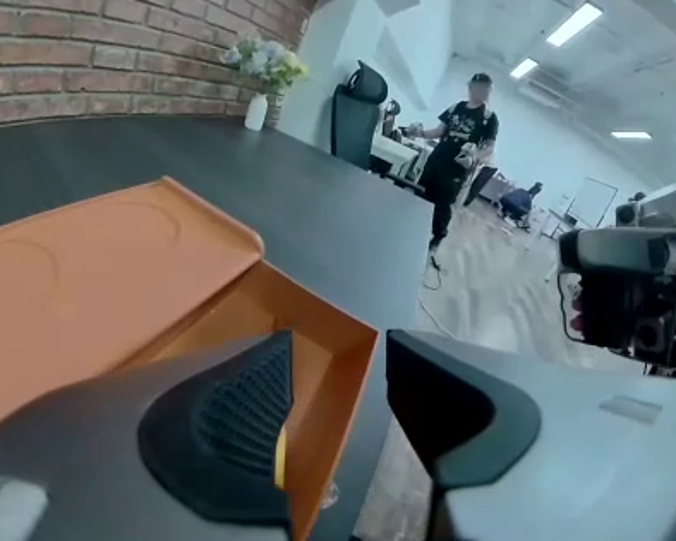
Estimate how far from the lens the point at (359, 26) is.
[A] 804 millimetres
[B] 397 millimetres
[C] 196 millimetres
A
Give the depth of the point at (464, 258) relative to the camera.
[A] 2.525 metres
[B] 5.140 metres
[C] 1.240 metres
A
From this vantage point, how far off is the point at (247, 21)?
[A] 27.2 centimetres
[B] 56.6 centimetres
B
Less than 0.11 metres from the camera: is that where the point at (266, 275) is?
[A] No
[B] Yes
A
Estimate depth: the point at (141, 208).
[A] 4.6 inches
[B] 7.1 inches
B
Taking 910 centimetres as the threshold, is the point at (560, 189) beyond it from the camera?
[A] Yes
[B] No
B
